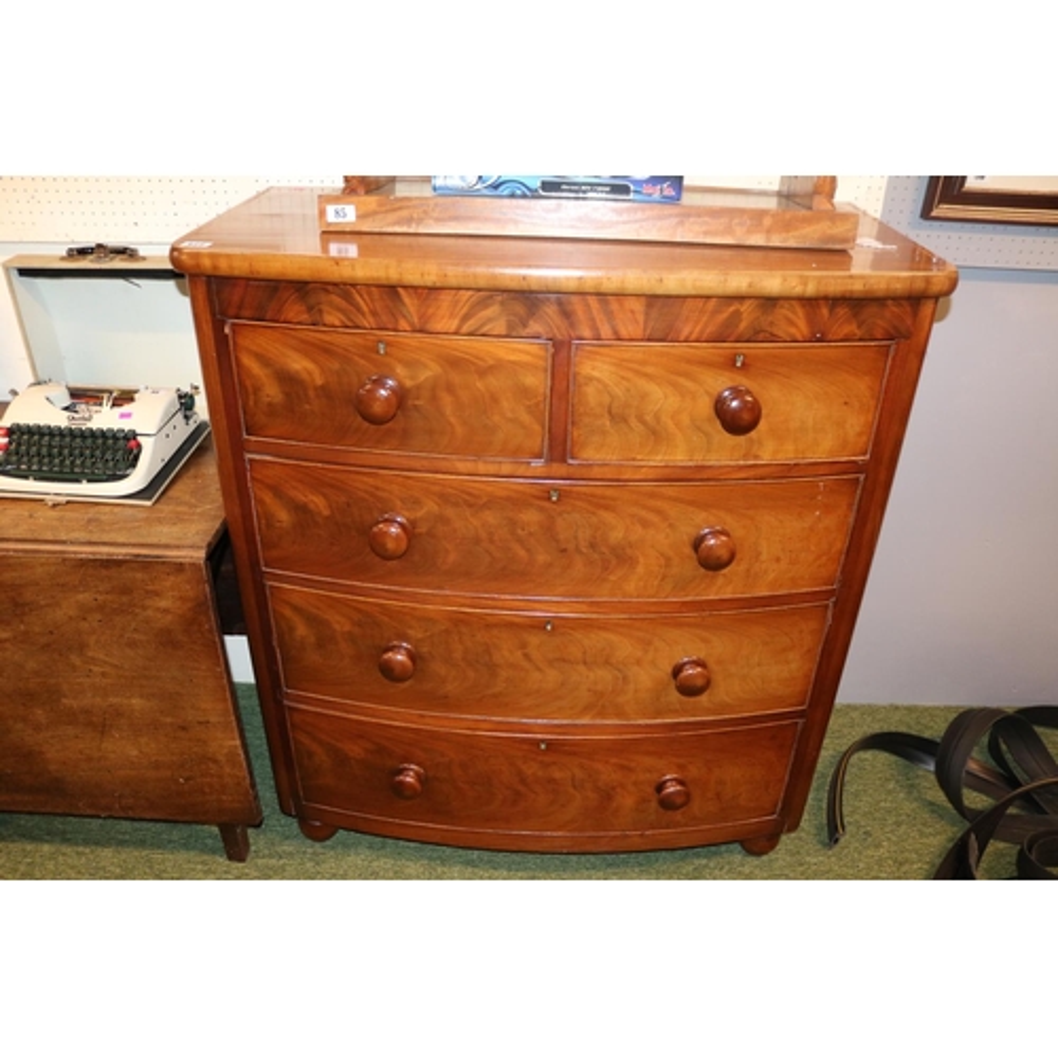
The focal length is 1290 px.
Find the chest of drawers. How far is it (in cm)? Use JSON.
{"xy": [549, 519], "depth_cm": 190.3}
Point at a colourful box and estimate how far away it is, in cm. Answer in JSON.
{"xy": [566, 187], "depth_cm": 184.1}
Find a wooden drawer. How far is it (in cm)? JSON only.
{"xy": [551, 532], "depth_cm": 191.4}
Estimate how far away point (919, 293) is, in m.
1.757
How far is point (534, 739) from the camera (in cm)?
211.9
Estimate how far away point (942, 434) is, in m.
2.479
